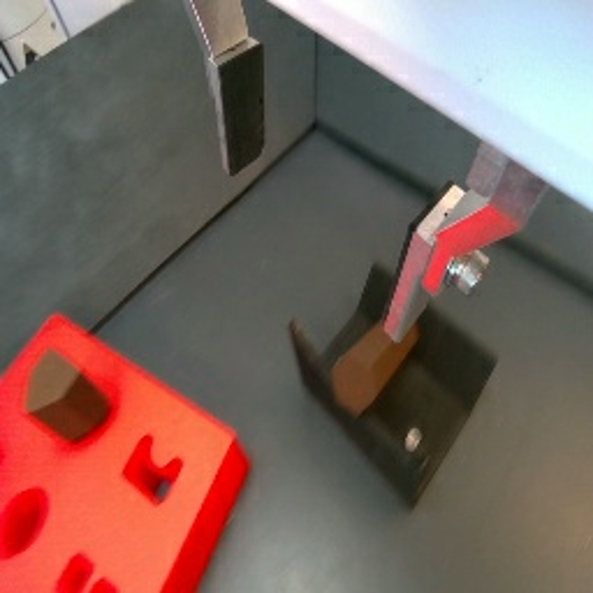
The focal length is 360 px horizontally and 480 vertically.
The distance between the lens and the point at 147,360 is 0.379 m.
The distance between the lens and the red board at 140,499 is 0.260 m.
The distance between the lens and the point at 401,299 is 0.116 m.
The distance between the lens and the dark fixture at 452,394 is 0.298 m.
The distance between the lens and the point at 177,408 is 0.289 m.
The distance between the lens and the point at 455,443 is 0.287 m.
